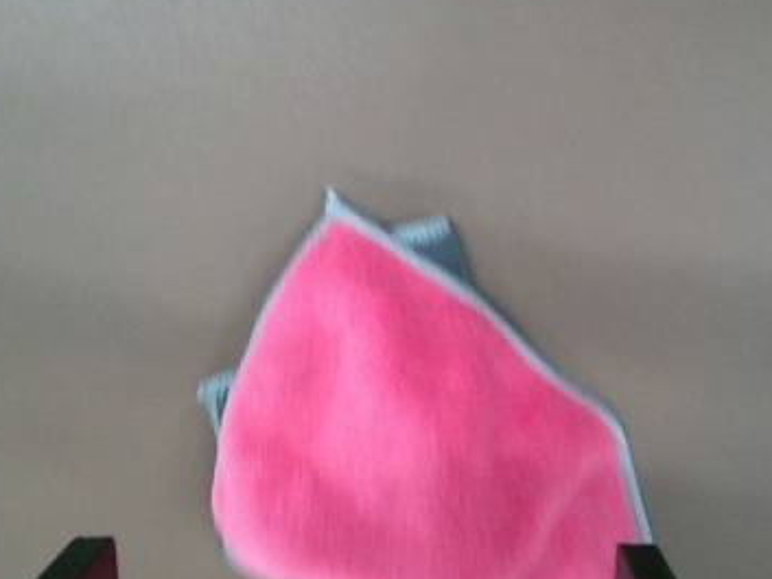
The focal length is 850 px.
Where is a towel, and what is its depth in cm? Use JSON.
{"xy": [416, 479], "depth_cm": 27.6}
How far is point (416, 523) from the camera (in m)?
0.27
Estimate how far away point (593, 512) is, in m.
0.31
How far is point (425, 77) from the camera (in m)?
0.30
